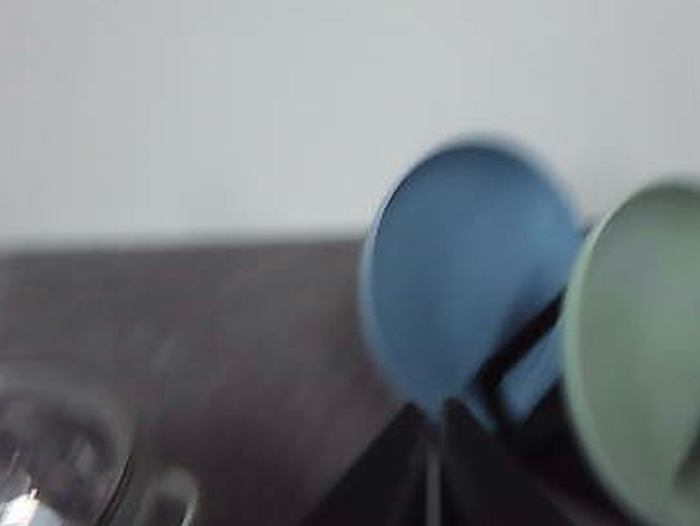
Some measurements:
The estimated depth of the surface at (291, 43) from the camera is 0.828 m.
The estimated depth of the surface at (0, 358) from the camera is 0.896 m.
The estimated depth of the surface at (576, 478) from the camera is 0.529 m.
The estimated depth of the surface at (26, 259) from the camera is 1.089 m.
